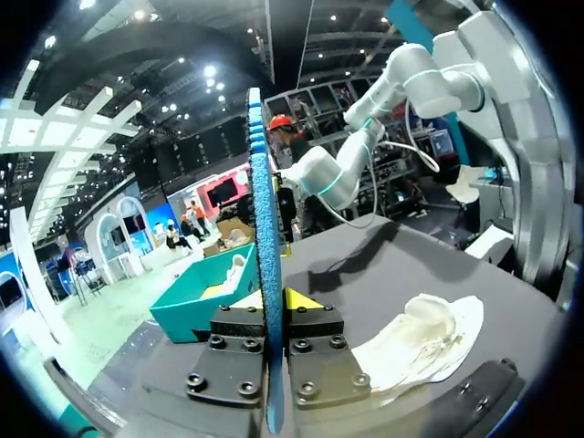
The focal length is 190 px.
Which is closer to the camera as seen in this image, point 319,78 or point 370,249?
point 370,249

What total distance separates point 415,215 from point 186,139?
711.7cm

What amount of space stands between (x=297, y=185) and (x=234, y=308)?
377 millimetres

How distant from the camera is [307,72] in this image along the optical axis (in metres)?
4.909

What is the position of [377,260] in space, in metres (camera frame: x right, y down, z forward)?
(0.294, 0.135, 0.561)

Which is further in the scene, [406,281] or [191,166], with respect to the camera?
[191,166]

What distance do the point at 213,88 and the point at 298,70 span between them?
2.616 m

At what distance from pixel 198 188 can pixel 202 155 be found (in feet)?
3.873

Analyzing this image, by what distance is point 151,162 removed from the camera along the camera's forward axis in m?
5.850

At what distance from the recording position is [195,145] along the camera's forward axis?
236.41 inches

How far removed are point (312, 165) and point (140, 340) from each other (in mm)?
2686

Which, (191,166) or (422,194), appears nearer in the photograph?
(422,194)

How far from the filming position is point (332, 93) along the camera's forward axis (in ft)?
6.858

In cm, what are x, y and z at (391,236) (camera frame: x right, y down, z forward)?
(41.0, 7.1, 66.2)

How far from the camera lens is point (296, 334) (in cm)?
7.1

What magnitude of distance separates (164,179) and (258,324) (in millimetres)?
7578

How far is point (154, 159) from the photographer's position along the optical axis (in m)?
5.858

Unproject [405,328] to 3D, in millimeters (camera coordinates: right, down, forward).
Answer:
(174, 159, 207)

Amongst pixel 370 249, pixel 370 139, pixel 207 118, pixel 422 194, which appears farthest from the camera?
pixel 207 118

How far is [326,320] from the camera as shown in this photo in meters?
0.072

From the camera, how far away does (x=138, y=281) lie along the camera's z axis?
3948 millimetres

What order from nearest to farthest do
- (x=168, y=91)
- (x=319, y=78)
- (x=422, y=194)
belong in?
1. (x=422, y=194)
2. (x=168, y=91)
3. (x=319, y=78)

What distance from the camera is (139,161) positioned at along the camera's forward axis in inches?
225.97
